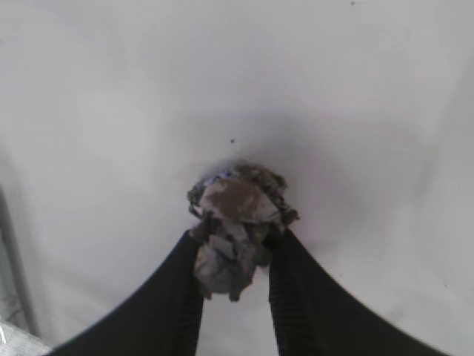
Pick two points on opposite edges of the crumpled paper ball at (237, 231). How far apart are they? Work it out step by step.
Real size ~ 2.8 cm
Edge pixels: (193, 236), (286, 227)
Size in the image = sqrt((286 - 193)**2 + (236 - 227)**2) = 93 px
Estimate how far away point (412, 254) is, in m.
0.124
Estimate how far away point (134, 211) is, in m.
0.117
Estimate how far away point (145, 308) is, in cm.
7.5
